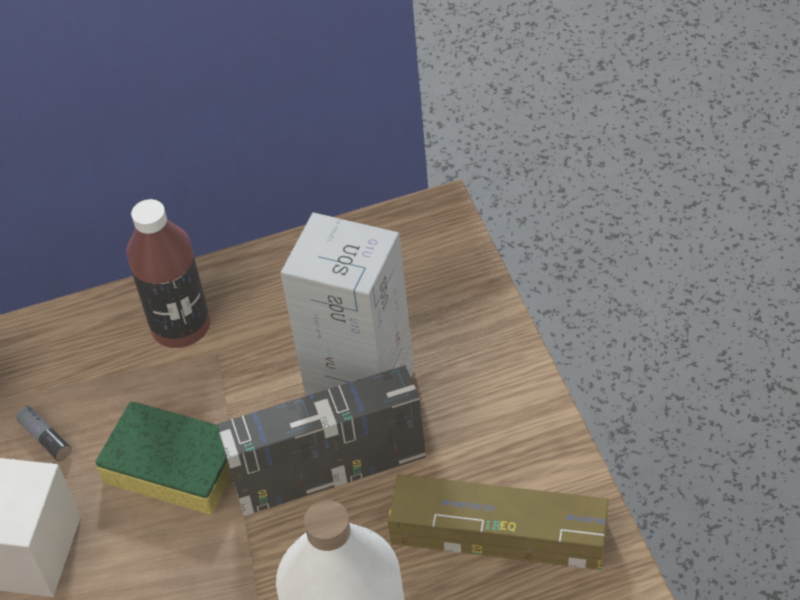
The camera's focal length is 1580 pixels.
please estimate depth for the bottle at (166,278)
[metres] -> 1.47 m
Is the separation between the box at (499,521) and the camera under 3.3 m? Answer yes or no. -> yes
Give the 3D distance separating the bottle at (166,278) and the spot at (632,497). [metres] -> 1.04 m
